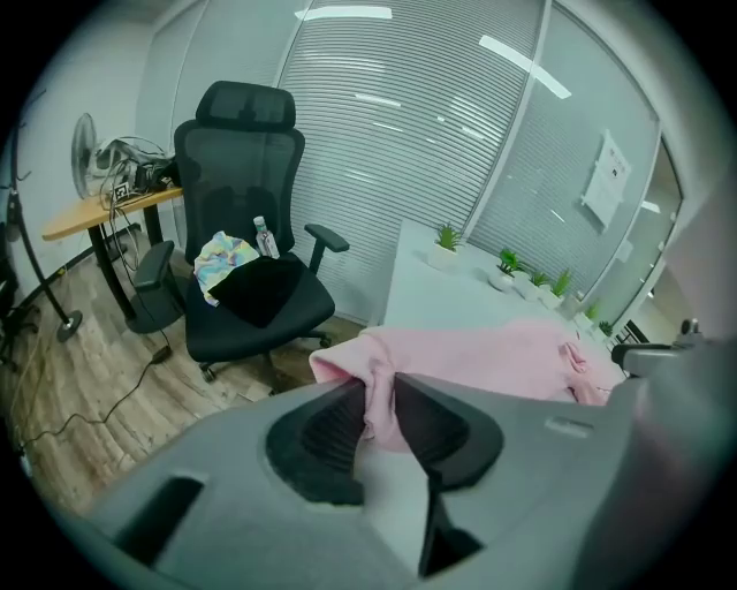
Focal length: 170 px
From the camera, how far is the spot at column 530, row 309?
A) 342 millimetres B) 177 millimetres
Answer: A
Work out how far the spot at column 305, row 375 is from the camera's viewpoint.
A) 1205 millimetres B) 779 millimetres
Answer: B
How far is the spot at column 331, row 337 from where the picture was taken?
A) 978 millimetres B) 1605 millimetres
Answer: A
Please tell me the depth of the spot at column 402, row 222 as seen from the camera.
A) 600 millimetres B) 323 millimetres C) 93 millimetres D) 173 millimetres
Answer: A
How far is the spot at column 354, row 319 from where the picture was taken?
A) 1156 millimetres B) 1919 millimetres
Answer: A
